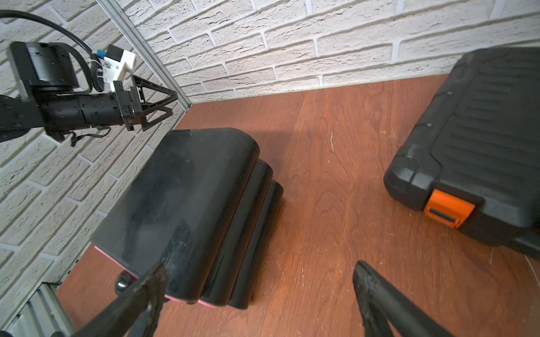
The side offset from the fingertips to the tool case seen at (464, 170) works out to 23.5 cm right.
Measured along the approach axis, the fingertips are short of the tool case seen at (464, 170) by 13.3 cm.
